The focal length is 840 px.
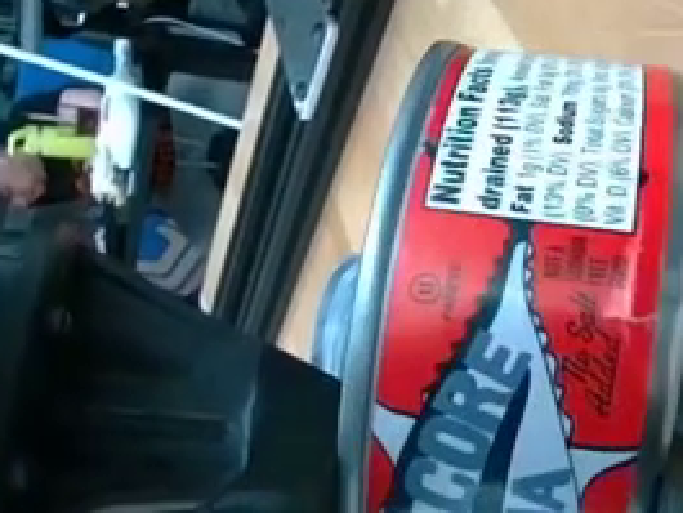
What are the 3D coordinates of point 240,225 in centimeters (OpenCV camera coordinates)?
(-5.8, -1.8, 49.9)

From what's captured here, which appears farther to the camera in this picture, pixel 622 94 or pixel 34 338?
pixel 34 338

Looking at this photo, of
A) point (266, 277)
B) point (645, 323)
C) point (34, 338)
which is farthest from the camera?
point (266, 277)

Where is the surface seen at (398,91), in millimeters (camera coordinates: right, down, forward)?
(24, -67, 345)

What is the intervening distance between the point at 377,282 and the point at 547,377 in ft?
0.064

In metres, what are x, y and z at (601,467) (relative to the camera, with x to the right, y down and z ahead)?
(0.026, 0.021, 0.080)

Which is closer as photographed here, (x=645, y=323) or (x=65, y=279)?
(x=645, y=323)

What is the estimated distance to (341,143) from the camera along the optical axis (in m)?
0.395

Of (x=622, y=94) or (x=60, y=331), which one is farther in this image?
(x=60, y=331)

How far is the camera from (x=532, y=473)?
0.267 feet

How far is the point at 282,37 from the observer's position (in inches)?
15.96

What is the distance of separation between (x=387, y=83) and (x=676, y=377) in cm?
28.9

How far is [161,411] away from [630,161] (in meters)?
0.095

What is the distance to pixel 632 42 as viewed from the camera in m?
0.208

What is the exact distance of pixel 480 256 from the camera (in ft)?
0.267

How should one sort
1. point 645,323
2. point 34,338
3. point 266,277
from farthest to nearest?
point 266,277 > point 34,338 > point 645,323

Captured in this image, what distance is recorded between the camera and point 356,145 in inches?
15.08

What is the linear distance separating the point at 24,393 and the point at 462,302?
8.1 centimetres

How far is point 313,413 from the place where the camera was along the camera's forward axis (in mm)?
146

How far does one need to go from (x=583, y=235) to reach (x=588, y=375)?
0.014 metres

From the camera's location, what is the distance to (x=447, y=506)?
84 millimetres

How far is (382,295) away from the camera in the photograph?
3.31 inches
